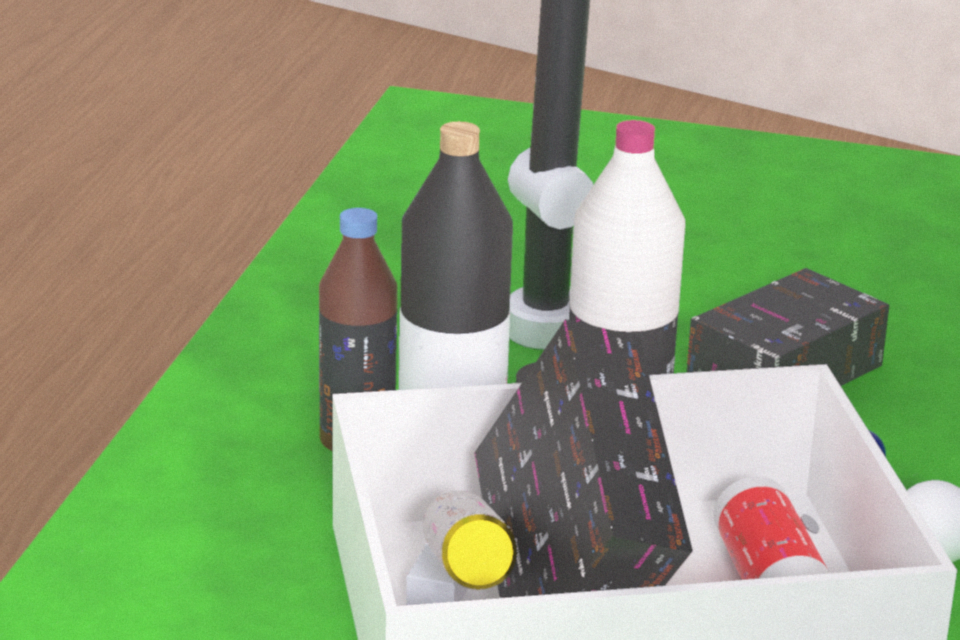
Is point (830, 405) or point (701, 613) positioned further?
point (830, 405)

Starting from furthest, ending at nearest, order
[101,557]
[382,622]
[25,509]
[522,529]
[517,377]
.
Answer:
[25,509], [517,377], [101,557], [522,529], [382,622]

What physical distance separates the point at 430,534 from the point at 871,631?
32.0cm

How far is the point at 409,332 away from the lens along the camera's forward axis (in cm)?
186.6

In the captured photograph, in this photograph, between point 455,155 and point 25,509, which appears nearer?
point 455,155

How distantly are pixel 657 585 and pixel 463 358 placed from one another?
0.308 m

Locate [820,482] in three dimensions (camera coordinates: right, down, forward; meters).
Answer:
(0.276, 0.132, 1.900)

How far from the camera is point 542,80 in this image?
6.735 feet

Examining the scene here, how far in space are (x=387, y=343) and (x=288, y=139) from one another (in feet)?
8.258

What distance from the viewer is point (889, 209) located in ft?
8.047

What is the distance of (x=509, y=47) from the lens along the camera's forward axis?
4874 millimetres

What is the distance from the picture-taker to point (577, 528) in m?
1.629

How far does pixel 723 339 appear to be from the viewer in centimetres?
205.9

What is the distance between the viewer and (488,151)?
255.7 centimetres

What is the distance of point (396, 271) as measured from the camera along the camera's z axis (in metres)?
2.290

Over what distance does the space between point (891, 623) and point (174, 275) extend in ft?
7.899

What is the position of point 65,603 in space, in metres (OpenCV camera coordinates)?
(-0.313, 0.214, 1.774)
